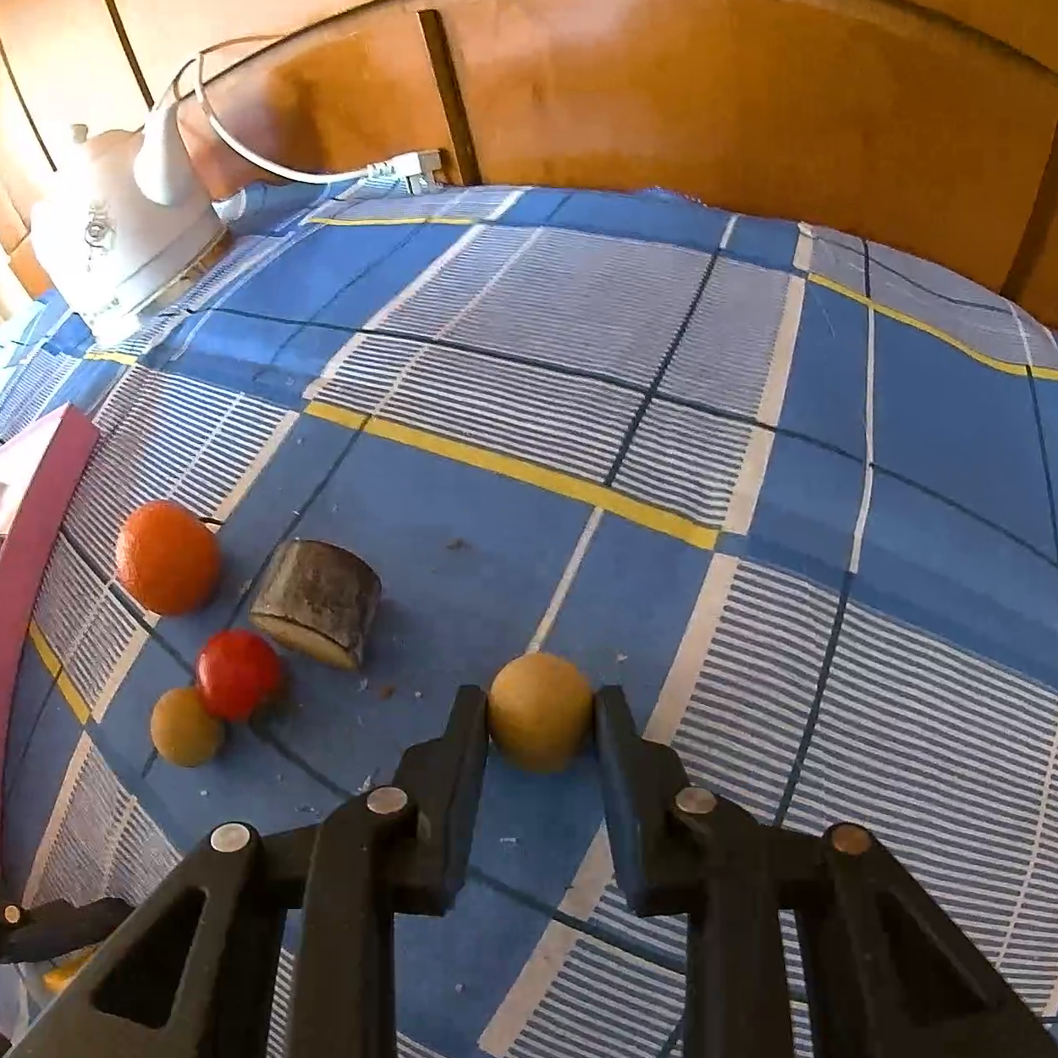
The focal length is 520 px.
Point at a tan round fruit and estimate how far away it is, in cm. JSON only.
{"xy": [540, 721], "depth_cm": 10.7}
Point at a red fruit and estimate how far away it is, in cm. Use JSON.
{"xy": [239, 675], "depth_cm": 12.2}
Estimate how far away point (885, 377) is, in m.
0.164
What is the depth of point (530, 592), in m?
0.145
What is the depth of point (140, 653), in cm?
14.9
